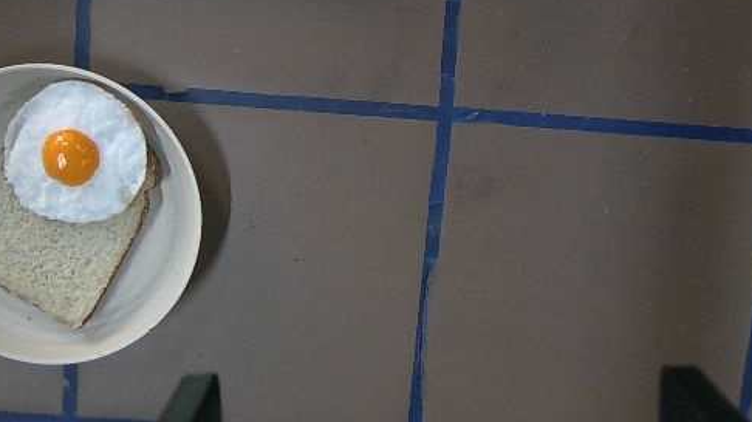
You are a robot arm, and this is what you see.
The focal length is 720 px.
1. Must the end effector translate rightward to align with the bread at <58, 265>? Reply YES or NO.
NO
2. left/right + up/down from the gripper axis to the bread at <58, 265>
Left: 9.0in; down: 2.7in.
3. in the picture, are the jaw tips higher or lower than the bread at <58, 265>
Lower.
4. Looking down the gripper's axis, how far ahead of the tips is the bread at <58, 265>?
Roughly 12.2in.
